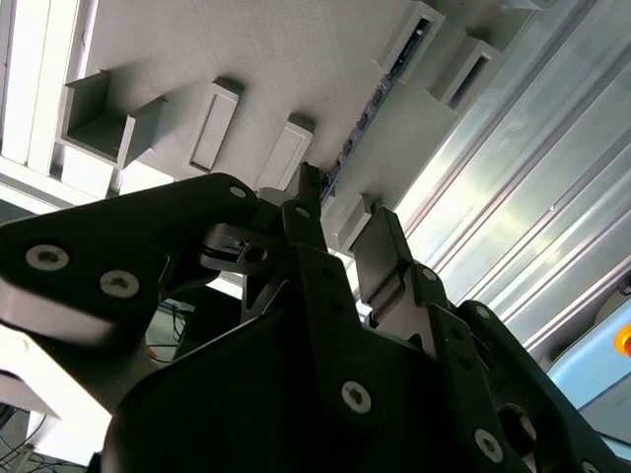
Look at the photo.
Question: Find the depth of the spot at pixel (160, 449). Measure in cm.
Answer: About 5.2 centimetres.

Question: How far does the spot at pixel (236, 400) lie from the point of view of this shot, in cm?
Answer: About 6.3 centimetres.

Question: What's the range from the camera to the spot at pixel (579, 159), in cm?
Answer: About 24.8 centimetres.

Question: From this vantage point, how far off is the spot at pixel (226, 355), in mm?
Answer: About 69 millimetres.

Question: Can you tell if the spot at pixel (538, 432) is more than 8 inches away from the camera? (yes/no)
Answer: No.

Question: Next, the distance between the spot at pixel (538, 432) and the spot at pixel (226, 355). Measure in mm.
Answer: About 78 millimetres.

